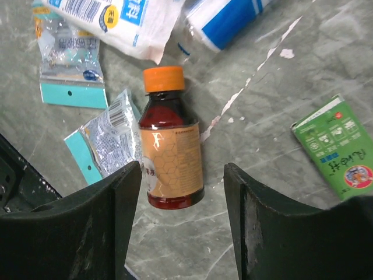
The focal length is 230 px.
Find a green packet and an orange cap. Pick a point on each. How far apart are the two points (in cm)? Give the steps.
Green packet: at (338, 146), depth ≈ 13.7 cm
Orange cap: at (164, 79), depth ≈ 15.3 cm
Offset in the image plane ≈ 11.5 cm
Depth offset = 15.3 - 13.7 = 1.6 cm
Total distance = √(offset in the image plane² + depth offset²) = √(11.5² + 1.6²) = 11.6 cm
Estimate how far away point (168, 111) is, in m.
0.153
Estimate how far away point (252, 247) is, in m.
0.078
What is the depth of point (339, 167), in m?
0.140
